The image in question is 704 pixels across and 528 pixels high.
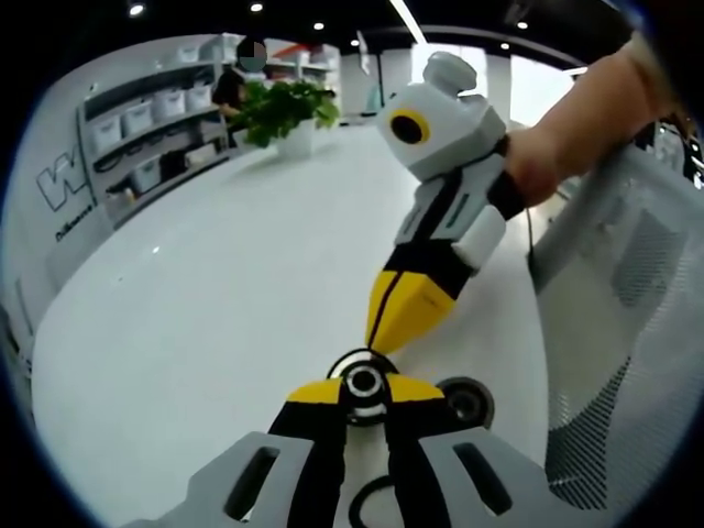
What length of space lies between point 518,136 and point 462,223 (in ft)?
0.368

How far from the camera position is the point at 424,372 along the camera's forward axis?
0.142 m

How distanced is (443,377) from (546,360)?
89 mm

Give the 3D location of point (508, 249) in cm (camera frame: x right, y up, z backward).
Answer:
(17.6, 2.6, -23.7)

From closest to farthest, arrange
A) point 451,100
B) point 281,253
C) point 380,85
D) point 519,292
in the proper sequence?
1. point 451,100
2. point 519,292
3. point 281,253
4. point 380,85

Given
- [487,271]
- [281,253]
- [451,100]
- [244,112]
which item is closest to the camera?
[451,100]

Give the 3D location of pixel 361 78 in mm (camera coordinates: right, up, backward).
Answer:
(29, 3990, -3655)

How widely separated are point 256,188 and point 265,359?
0.449m

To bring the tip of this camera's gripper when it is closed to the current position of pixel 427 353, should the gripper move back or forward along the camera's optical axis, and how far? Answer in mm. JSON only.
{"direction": "forward", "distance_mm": 37}

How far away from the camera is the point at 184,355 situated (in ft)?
0.511

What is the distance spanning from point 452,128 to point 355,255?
0.534 feet

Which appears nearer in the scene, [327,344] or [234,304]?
[327,344]

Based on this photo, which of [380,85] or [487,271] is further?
[380,85]

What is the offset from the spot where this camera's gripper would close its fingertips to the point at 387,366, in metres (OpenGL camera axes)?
(0.013, 0.003, -0.011)

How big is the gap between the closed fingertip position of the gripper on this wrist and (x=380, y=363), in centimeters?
1.5

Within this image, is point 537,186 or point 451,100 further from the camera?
point 537,186

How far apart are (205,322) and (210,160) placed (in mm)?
2353

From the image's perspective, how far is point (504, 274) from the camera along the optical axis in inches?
8.08

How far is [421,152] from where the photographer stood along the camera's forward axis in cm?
13.5

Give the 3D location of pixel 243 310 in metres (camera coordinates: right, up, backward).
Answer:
(-0.108, -0.037, -0.196)

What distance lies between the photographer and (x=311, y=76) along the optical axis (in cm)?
280.7

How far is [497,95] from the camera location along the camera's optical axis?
10.264ft

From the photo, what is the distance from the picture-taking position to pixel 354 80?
371.0 centimetres

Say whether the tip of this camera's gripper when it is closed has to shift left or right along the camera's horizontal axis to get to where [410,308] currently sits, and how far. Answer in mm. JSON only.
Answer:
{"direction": "right", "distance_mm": 21}

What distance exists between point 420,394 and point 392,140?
0.149 m

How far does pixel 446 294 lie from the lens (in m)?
0.111

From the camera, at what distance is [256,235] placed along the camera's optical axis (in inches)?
11.89
